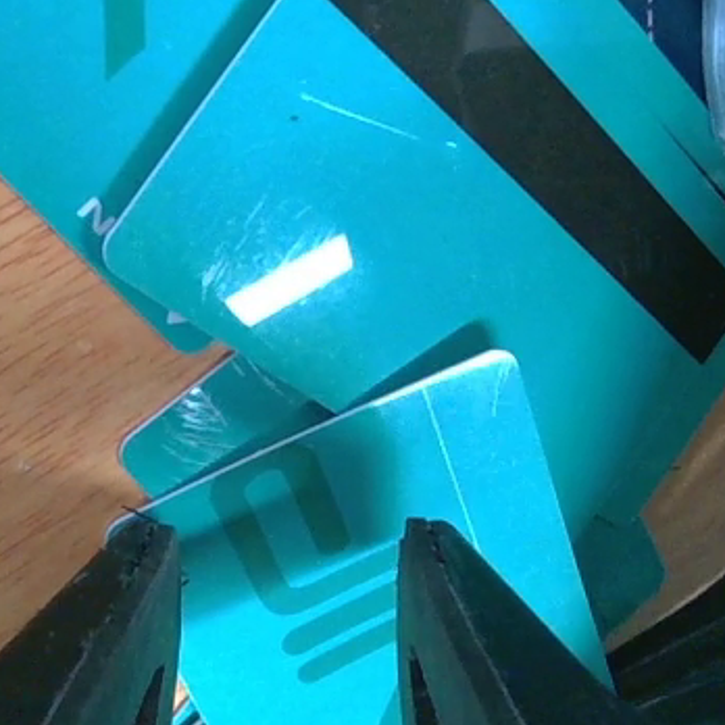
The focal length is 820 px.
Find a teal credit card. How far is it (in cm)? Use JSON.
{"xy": [65, 3], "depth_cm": 7.5}
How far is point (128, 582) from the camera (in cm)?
7.7
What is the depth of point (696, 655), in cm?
11.1
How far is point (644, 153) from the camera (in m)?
0.105
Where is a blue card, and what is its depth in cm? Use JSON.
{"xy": [478, 157], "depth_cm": 9.6}
